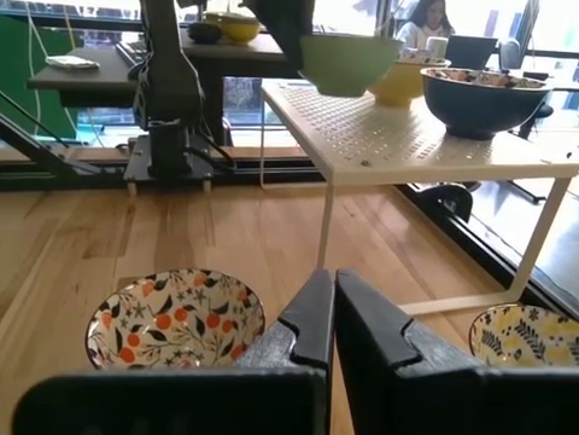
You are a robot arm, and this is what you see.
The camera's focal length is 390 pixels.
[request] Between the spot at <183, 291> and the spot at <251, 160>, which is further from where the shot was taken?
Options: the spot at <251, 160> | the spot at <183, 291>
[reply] the spot at <251, 160>
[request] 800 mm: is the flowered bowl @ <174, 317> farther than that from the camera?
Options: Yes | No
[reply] No
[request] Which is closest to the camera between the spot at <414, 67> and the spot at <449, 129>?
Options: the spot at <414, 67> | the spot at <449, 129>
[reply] the spot at <449, 129>
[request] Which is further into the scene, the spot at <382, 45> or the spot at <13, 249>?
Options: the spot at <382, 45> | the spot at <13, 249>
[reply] the spot at <13, 249>
